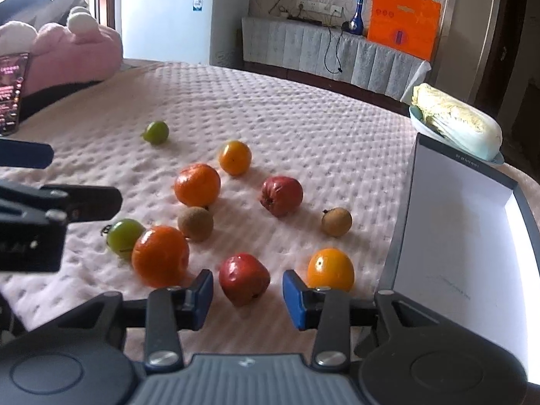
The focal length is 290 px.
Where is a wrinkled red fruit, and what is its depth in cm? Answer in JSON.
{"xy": [244, 278], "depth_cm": 13.8}
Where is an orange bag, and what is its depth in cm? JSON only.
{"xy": [405, 19], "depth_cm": 118.7}
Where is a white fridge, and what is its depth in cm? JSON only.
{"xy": [180, 15], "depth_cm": 155.3}
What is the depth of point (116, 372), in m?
0.048
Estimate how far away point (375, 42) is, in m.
1.398
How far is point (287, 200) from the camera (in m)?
0.228
